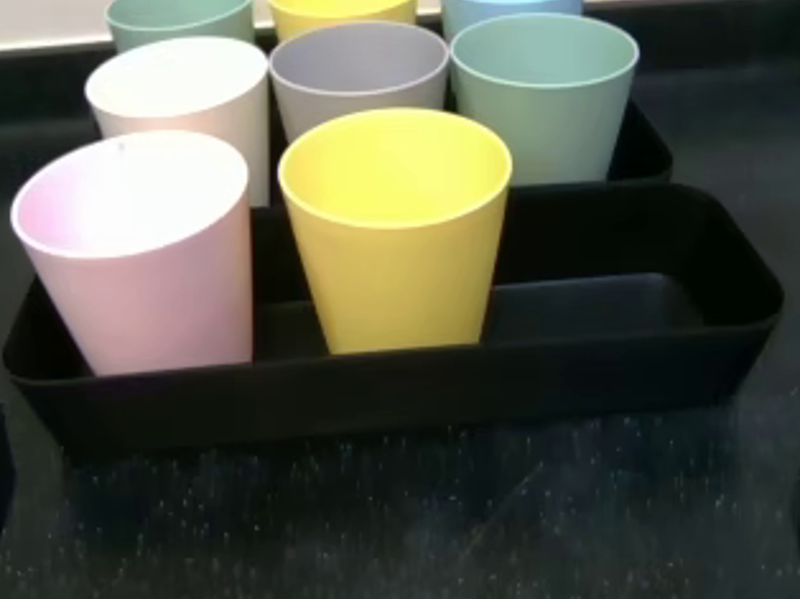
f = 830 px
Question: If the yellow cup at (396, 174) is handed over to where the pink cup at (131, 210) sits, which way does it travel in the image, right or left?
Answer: left

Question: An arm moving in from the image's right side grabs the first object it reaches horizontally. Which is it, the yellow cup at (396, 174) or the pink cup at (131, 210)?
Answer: the yellow cup

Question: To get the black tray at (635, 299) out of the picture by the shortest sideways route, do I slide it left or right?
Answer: right

